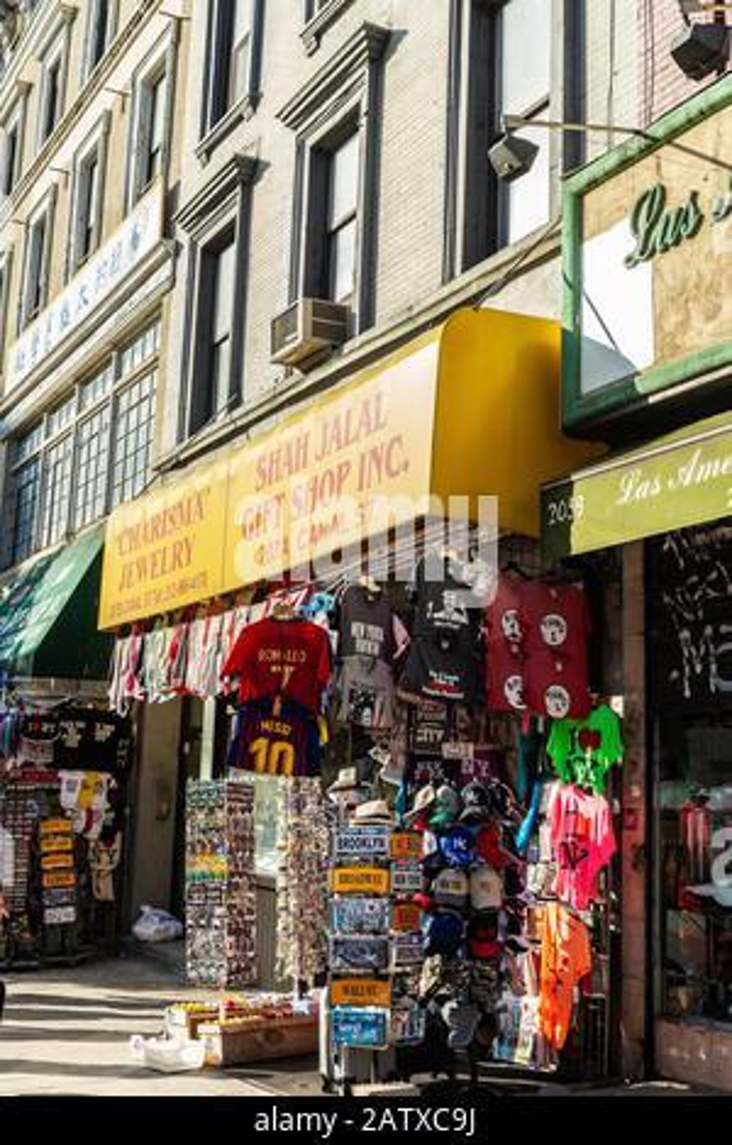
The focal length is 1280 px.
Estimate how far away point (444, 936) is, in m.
7.36
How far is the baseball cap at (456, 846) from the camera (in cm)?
756.6
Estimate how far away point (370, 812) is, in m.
7.41
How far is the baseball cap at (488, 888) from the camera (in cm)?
745.7
